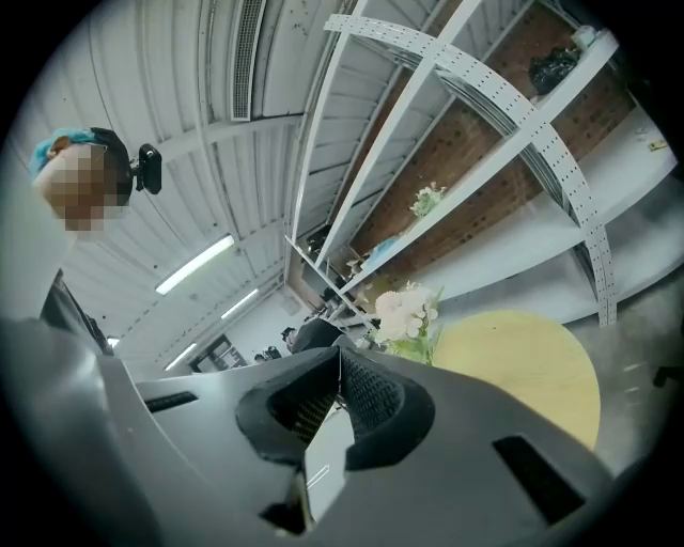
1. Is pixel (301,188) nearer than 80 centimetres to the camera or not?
no
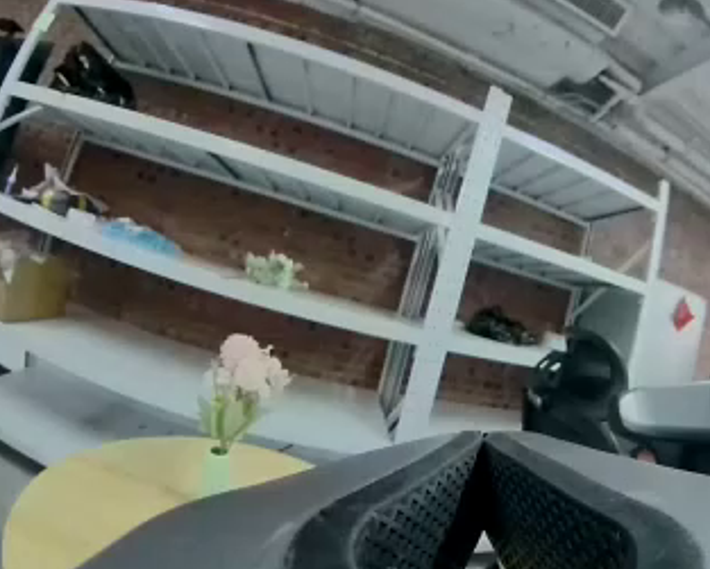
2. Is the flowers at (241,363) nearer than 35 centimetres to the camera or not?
no
